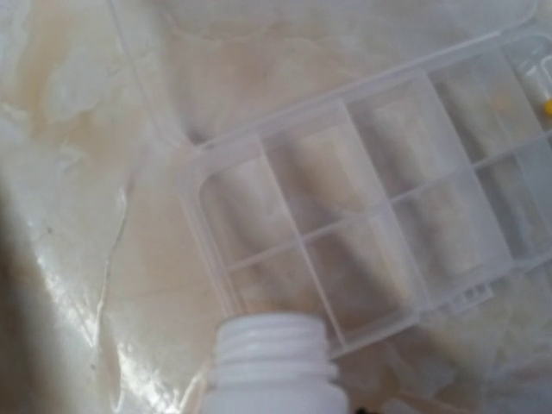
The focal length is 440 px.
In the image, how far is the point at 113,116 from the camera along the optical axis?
0.465 ft

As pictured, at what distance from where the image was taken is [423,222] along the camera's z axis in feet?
0.43

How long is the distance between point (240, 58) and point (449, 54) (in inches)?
2.75

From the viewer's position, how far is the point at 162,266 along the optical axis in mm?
134

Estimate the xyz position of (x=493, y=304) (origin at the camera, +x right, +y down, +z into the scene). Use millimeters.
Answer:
(68, 30, 125)

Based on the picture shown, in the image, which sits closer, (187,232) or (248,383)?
(248,383)

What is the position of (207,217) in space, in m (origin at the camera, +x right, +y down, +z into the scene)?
(-0.020, 0.003, 0.135)

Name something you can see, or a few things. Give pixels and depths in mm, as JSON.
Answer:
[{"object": "yellow pill", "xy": [548, 107], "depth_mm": 131}]

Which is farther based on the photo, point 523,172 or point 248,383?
point 523,172

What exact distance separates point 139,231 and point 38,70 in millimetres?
74

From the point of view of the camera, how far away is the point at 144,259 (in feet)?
0.44

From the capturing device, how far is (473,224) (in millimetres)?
129

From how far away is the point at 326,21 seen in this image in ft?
0.46

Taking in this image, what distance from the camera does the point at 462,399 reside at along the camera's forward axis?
0.12m

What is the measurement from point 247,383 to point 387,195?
0.07m

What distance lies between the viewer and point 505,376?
122 mm

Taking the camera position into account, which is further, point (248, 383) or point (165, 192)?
point (165, 192)
